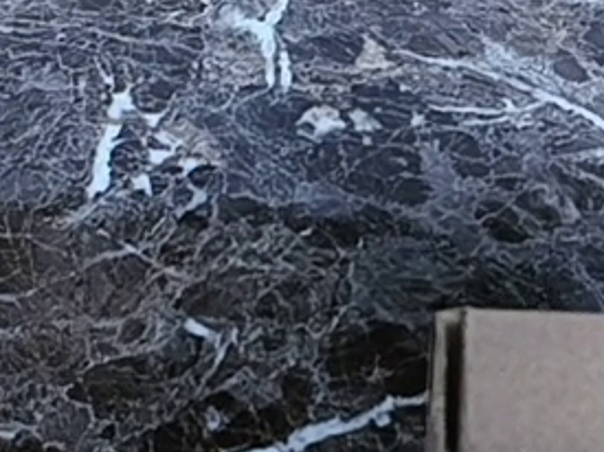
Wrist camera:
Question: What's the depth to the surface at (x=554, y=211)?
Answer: about 25.7 cm

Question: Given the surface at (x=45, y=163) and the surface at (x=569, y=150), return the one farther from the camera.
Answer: the surface at (x=569, y=150)

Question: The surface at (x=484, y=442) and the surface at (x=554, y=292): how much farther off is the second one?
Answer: about 17.0 cm

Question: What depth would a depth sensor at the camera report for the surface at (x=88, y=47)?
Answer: about 24.6 cm

